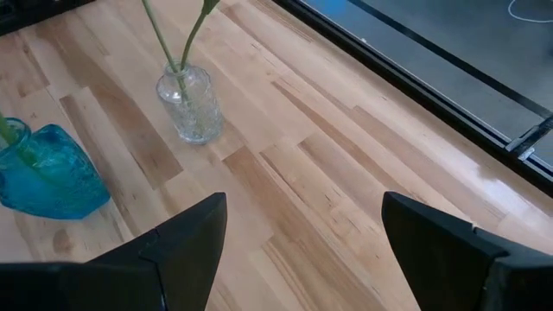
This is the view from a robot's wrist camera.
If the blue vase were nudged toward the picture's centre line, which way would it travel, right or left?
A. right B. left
A. right

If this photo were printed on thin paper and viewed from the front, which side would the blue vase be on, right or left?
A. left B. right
A. left

